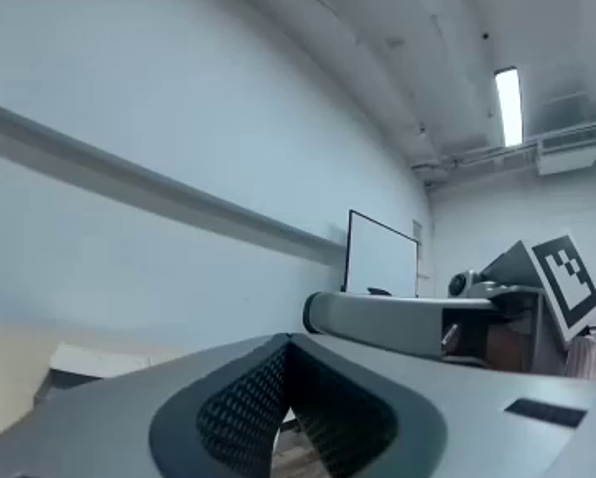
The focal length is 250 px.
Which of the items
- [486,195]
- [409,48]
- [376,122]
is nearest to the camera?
[409,48]

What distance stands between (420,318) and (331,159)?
2028 millimetres

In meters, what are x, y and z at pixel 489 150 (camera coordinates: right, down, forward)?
(2.877, -1.238, 3.031)

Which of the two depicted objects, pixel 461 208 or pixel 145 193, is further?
pixel 461 208

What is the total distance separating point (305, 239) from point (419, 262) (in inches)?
83.30

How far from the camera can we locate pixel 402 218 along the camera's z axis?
2968mm

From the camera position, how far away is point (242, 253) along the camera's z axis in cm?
149.5

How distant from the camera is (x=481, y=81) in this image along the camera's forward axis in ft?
7.00

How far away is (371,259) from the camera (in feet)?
6.31

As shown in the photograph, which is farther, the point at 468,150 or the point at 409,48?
the point at 468,150

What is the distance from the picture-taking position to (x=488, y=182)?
3386 millimetres

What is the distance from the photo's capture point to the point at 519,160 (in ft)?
9.99

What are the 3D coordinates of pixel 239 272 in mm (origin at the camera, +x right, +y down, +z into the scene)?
(-349, 206, 1471)

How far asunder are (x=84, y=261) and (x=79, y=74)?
84.0cm

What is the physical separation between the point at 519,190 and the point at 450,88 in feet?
6.81

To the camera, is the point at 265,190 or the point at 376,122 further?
the point at 376,122

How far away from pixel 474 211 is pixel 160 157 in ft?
13.78

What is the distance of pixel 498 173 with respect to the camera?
10.847 ft

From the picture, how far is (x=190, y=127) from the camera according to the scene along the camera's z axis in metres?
1.14

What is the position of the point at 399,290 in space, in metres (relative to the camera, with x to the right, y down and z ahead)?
(0.906, 0.478, 2.153)

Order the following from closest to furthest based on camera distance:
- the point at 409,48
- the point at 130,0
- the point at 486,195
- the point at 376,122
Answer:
the point at 130,0 → the point at 409,48 → the point at 376,122 → the point at 486,195

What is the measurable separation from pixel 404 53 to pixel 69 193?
296.6 cm

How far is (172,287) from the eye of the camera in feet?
3.86
